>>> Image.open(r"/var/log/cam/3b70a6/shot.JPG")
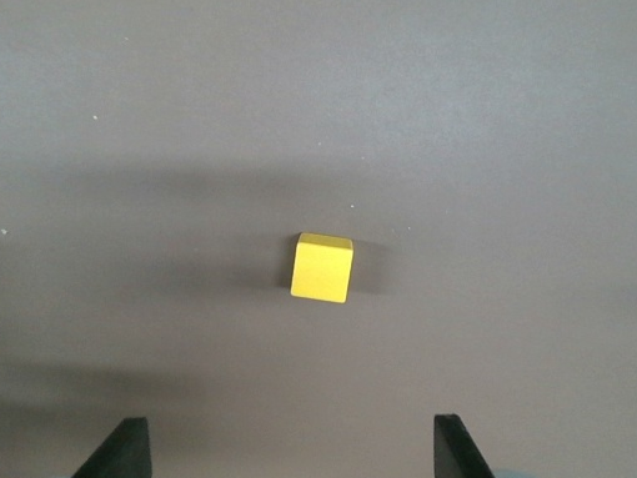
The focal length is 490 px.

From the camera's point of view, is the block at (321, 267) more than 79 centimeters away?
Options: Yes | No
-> No
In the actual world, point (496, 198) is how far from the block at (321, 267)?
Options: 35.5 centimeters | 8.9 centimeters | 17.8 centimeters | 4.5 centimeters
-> 17.8 centimeters
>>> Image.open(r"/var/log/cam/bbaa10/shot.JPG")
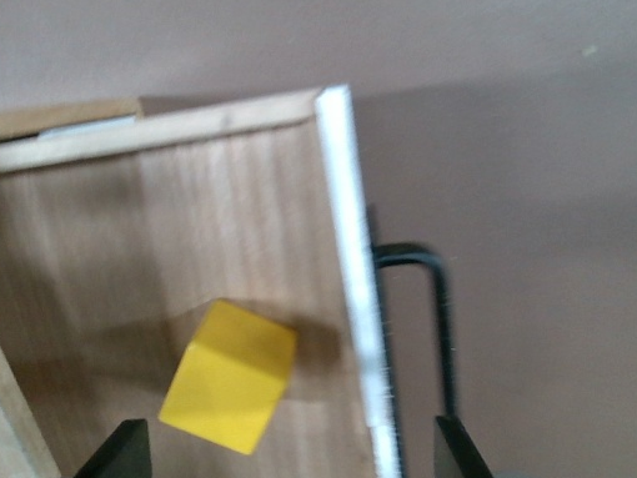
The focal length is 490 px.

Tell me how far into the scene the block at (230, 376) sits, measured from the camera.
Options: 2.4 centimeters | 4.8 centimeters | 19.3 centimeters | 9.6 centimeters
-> 19.3 centimeters
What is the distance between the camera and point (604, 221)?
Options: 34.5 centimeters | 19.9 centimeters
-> 34.5 centimeters
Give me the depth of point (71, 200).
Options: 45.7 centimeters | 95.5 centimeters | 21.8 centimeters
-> 21.8 centimeters
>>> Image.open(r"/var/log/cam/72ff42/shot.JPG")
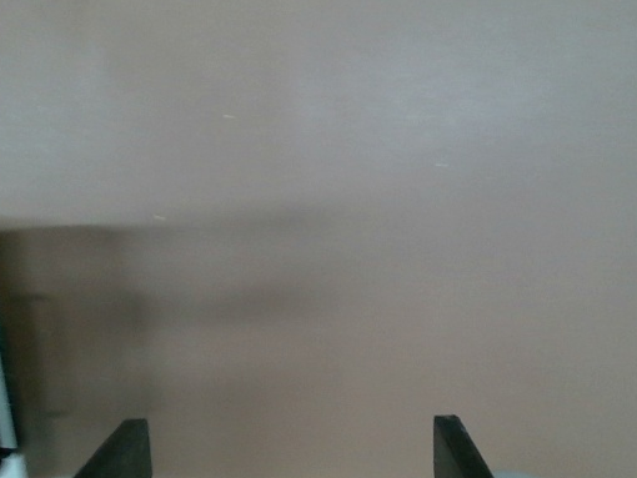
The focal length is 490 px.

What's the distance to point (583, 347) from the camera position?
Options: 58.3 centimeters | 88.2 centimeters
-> 58.3 centimeters
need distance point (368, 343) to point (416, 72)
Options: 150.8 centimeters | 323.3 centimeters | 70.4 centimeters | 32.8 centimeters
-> 32.8 centimeters
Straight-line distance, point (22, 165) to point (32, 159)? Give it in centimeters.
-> 1.5 centimeters
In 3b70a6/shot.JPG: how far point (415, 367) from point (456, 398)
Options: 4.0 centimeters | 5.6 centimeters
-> 5.6 centimeters
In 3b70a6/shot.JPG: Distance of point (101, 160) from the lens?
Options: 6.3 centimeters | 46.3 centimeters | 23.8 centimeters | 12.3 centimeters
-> 46.3 centimeters
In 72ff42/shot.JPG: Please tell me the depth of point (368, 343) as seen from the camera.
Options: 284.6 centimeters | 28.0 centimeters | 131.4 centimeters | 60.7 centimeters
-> 60.7 centimeters
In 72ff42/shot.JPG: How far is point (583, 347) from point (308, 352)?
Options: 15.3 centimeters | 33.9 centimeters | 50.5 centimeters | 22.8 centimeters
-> 33.9 centimeters
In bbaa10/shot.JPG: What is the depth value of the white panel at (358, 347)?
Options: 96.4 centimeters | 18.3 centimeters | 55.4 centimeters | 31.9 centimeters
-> 18.3 centimeters
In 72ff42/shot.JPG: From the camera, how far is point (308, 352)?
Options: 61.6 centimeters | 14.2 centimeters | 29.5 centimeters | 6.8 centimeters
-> 61.6 centimeters
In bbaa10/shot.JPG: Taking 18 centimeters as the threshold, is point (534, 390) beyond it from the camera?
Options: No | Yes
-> Yes
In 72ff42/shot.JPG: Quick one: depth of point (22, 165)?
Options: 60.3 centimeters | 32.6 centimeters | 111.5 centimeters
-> 60.3 centimeters
